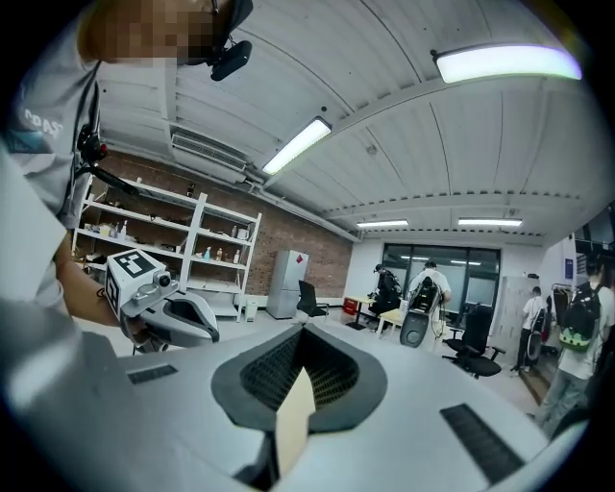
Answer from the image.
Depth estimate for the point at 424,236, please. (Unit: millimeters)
Around 3613 millimeters.
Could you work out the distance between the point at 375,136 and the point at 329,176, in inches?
Roughly 46.0 inches.
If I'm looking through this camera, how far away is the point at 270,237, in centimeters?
About 344.4 centimeters from the camera.
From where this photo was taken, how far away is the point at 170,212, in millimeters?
The camera is 2090 millimeters from the point at 170,212.
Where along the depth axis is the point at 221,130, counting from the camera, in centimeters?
Roughly 163.9 centimeters from the viewpoint.
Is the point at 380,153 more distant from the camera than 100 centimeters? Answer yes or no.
yes
